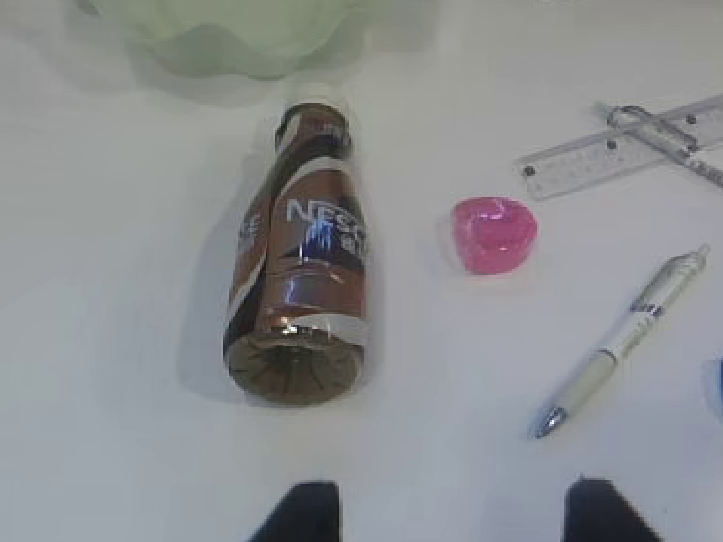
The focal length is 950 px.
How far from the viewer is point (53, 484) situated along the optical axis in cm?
38.7

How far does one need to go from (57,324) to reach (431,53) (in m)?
0.263

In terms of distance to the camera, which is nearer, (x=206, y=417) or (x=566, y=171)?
(x=206, y=417)

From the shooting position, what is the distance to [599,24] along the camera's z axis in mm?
587

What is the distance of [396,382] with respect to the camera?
1.394ft

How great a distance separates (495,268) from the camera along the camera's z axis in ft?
1.515

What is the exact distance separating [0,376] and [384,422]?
162mm

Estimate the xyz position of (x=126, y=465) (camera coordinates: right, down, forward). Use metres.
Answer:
(-0.094, 0.079, 0.394)

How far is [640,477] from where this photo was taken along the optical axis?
15.92 inches

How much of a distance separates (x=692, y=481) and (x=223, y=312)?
8.74 inches

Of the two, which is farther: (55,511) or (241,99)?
(241,99)

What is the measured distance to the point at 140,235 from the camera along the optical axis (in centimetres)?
46.4

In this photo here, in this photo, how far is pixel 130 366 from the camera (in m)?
0.421

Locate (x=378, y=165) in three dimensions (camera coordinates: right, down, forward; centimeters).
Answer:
(0.9, -5.5, 50.3)

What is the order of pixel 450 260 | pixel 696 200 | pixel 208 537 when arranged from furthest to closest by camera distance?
pixel 696 200, pixel 450 260, pixel 208 537

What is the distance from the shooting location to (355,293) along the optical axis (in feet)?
1.294

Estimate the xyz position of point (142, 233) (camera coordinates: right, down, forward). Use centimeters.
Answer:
(-10.4, -1.8, 46.5)

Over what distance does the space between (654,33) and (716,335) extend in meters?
0.225

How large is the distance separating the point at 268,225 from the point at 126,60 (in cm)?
18.0

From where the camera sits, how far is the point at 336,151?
1.473 feet

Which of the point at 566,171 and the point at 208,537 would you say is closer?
the point at 208,537

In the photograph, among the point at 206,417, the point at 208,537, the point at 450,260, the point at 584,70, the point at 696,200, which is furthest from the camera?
the point at 584,70

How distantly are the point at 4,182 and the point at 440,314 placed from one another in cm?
21.9
